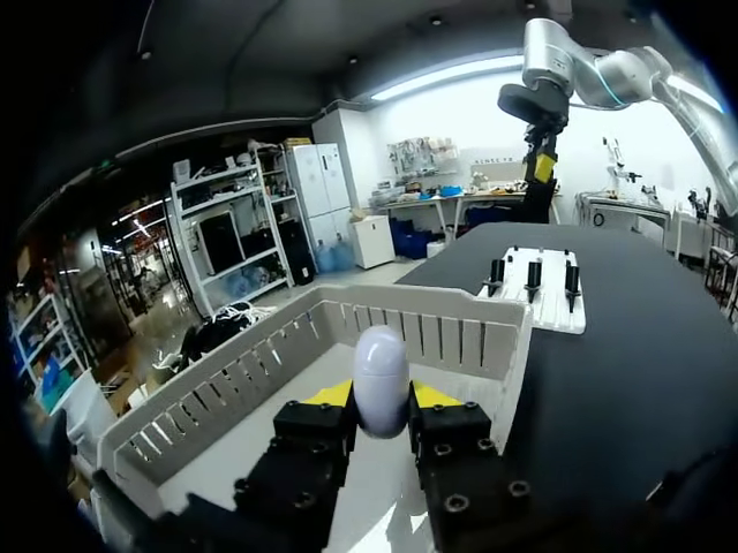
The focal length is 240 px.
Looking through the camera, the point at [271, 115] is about 280 cm away.
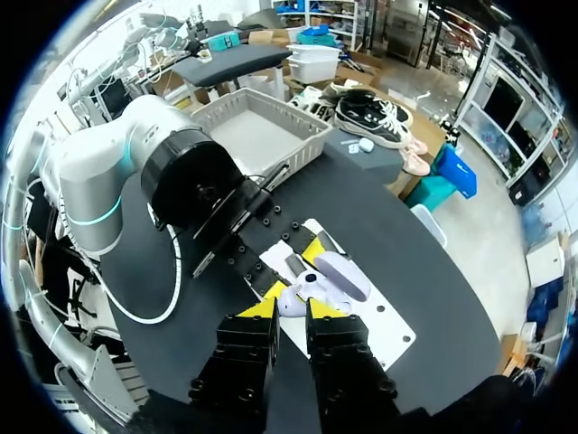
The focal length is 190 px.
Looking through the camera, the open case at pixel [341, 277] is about 12 cm away.
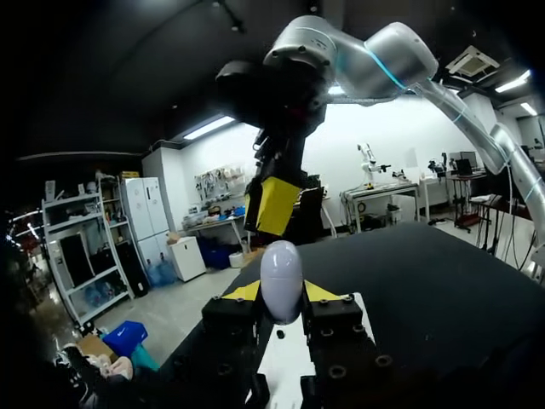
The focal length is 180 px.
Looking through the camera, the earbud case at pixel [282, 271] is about 9 cm away.
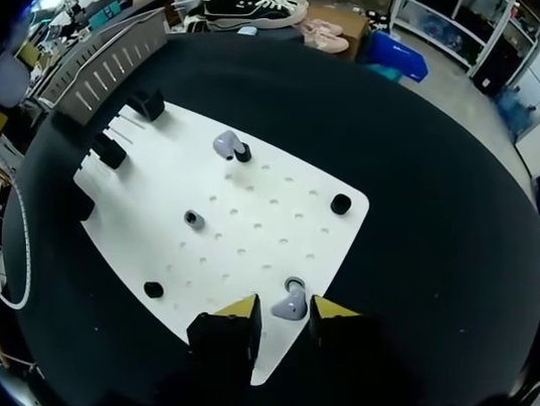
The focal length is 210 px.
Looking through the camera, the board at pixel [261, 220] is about 14 cm away.
